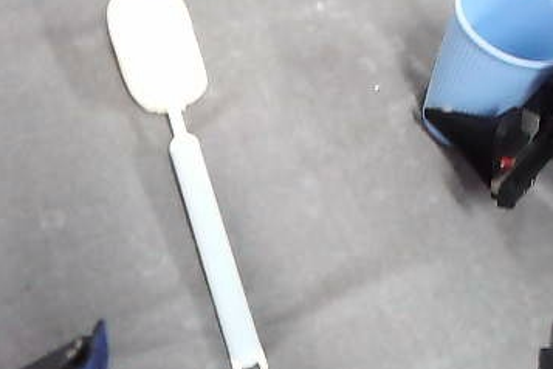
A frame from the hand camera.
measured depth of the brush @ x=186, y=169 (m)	0.441
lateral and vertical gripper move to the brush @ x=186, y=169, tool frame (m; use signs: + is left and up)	+0.090, -0.061
